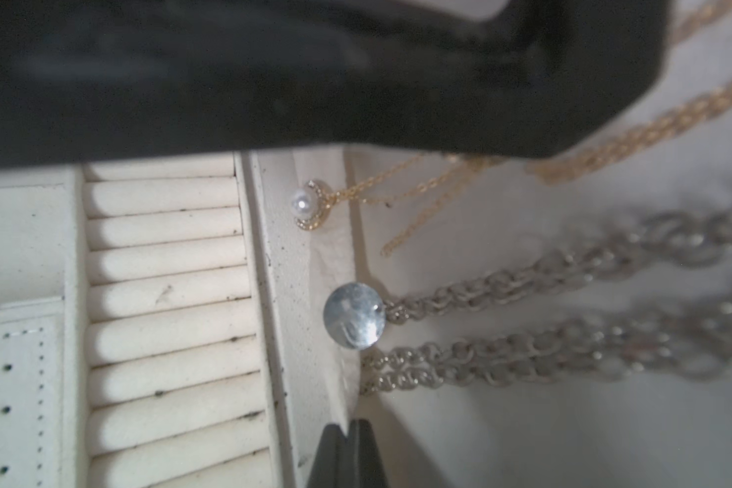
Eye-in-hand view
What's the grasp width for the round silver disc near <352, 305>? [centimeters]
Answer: 1.7cm
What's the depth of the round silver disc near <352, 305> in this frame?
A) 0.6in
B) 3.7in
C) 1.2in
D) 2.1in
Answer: B) 3.7in
